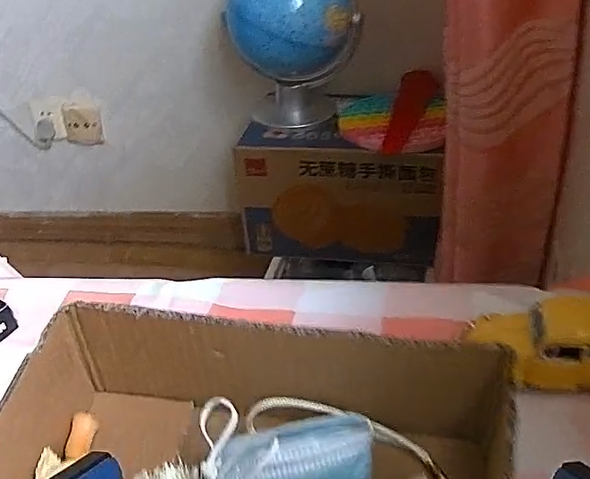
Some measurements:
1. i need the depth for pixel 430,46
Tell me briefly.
Looks like 43.8 inches.
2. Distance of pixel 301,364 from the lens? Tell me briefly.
Somewhere near 12.5 inches.
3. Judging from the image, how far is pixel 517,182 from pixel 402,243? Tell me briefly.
About 12.0 inches.
